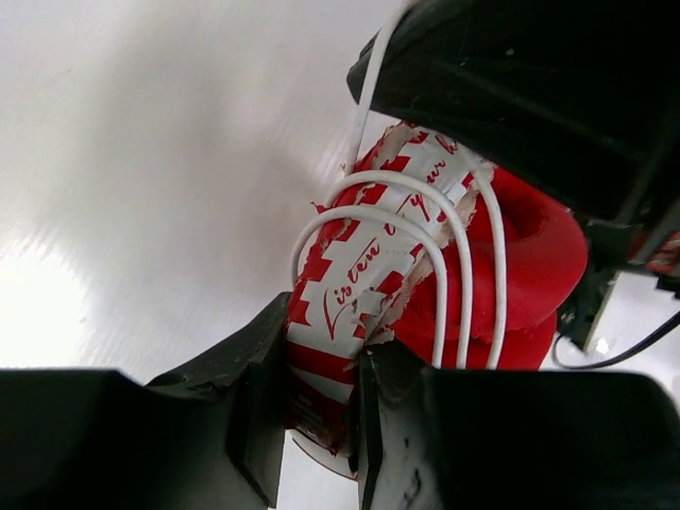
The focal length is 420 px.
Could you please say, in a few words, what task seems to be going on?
Gripping a pair of headphones
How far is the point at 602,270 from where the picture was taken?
401 millimeters
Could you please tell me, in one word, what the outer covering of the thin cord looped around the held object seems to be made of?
Plastic
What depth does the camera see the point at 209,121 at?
224 millimeters
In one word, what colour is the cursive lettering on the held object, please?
Red
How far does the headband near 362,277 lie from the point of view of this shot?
109 millimeters
